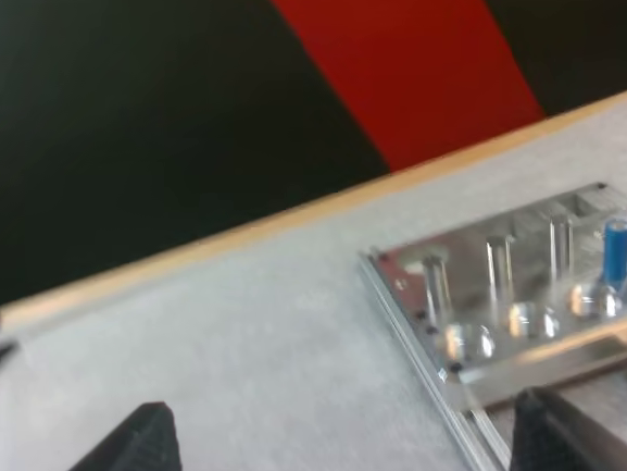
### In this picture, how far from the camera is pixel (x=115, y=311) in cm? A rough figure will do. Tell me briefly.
75 centimeters, roughly.

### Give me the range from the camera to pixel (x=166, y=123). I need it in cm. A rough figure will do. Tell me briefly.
Depth: 110 centimeters.

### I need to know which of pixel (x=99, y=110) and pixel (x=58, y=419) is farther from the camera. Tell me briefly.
Probably pixel (x=99, y=110).

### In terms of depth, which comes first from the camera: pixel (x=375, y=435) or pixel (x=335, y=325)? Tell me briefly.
Pixel (x=375, y=435) is in front.

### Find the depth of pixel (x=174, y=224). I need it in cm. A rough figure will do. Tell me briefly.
It's about 120 centimeters away.

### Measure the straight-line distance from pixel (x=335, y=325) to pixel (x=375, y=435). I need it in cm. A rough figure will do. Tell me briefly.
Somewhere around 14 centimeters.

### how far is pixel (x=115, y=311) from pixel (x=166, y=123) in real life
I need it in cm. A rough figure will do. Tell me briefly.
I get 45 centimeters.

